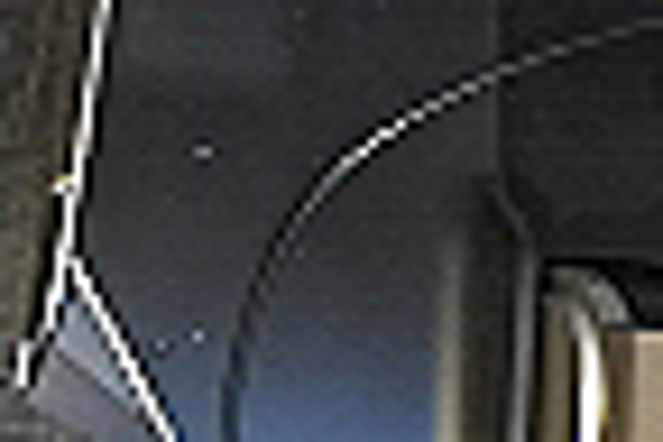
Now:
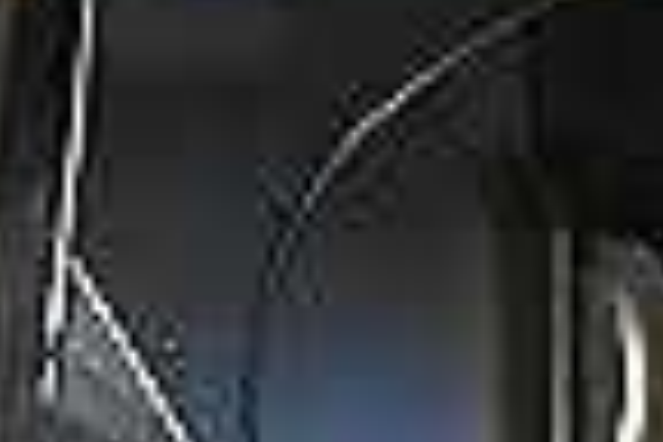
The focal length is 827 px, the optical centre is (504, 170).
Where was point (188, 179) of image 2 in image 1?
[188, 191]
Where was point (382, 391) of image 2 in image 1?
[356, 400]
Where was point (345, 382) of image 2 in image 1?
[322, 390]
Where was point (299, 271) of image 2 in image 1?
[287, 283]
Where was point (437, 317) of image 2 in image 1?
[410, 334]
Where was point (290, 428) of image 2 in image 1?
[269, 430]
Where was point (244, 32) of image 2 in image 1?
[247, 56]
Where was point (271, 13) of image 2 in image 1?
[274, 41]
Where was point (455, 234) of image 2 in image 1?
[430, 258]
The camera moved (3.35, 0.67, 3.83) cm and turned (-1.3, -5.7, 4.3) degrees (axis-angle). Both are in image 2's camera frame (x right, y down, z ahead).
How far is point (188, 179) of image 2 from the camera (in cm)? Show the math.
Match in image 1: (188, 191)
Lens distortion: small
Without the rotation = (188, 191) rotated by (1.3, 5.7, -4.3) degrees = (281, 192)
Shift in x = 281 - 188 = 93 px
Pixels from centre = 281 - 504 = -223 px
Depth = (focal length × move right - pixels from centre × move ahead) / shift = (827 × 3.35 - (-223) × 3.83) / 93 = (2770.45 - (-854.09)) / 93 = 3624.54 / 93 = 39.0 cm
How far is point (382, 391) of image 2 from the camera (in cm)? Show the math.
Match in image 1: (356, 400)
Lens distortion: small
Without the rotation = (356, 400) rotated by (1.3, 5.7, -4.3) degrees = (457, 385)
Shift in x = 457 - 382 = 75 px
Pixels from centre = 457 - 504 = -47 px
Depth = (focal length × move right - pixels from centre × move ahead) / shift = (827 × 3.35 - (-47) × 3.83) / 75 = (2770.45 - (-180.01)) / 75 = 2950.46 / 75 = 39.3 cm
